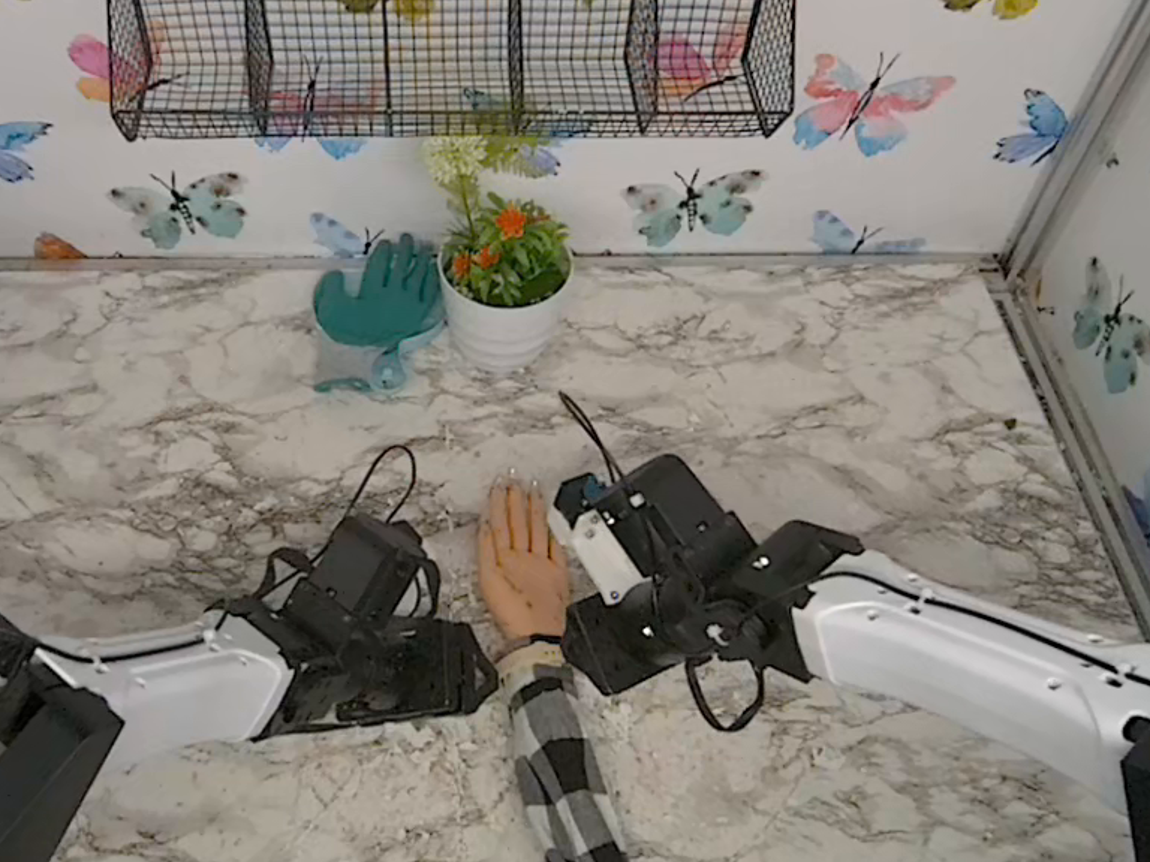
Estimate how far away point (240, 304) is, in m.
1.201
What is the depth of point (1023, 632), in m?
0.527
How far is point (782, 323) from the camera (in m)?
1.183
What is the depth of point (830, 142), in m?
1.155
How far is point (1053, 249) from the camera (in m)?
1.222
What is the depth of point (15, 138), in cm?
115.3
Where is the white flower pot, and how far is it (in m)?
(494, 338), 1.098 m
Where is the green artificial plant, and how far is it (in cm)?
(508, 253), 100.1 cm
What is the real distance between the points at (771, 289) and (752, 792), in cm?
55.0
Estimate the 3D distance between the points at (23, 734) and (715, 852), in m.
0.560
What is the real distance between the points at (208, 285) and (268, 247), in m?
0.089
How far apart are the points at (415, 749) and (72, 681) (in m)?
0.450
